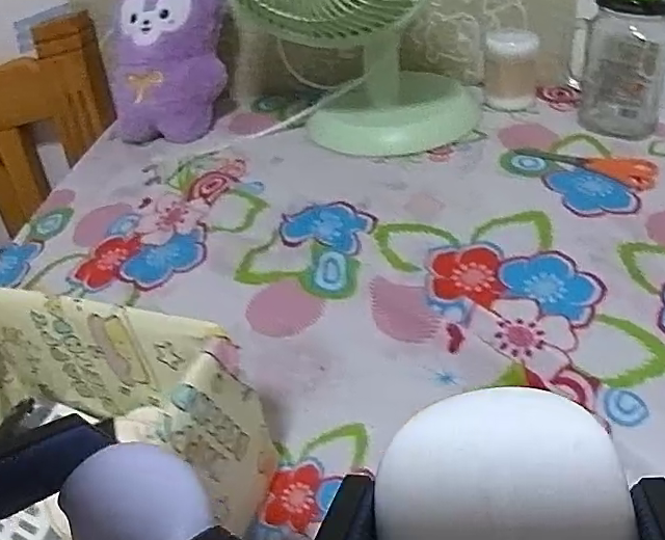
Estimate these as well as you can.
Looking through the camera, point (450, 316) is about 15.4 inches away.
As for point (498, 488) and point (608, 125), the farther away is point (608, 125).
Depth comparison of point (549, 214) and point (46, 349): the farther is point (549, 214).
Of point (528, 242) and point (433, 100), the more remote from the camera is point (433, 100).
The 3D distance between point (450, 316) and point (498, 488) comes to 11.6 inches.
